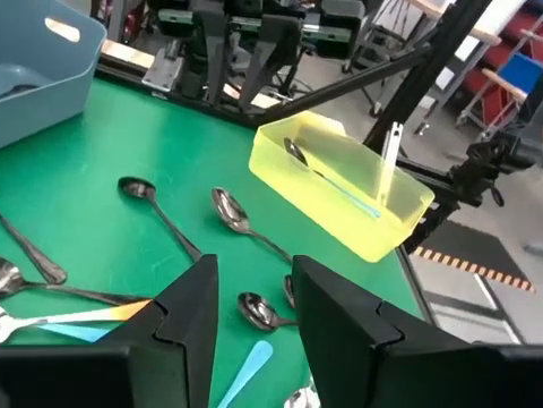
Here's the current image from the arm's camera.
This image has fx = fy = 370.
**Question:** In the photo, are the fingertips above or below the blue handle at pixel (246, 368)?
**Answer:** above

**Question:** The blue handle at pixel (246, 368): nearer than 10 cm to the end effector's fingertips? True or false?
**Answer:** false

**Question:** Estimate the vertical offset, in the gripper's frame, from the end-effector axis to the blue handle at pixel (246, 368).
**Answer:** 18.7 cm down

